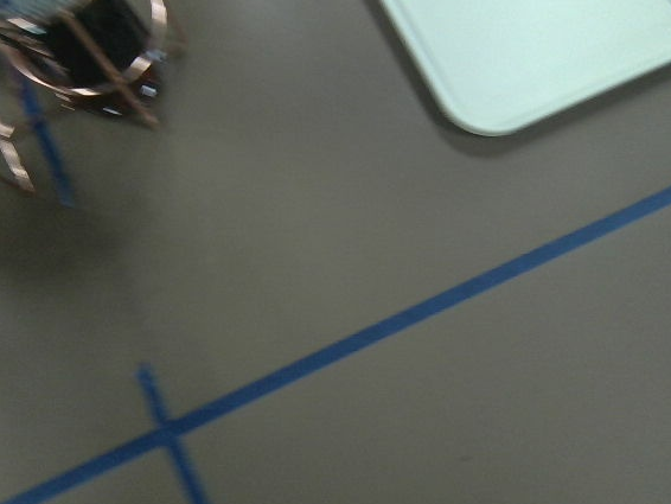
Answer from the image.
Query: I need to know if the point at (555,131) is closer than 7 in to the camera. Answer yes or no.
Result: no
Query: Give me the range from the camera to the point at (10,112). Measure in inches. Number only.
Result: 14.0
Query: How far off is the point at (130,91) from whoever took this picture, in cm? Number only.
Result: 34.2
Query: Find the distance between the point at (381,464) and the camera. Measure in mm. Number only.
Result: 310
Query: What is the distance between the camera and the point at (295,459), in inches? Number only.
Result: 12.3
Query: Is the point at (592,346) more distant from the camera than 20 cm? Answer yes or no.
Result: yes
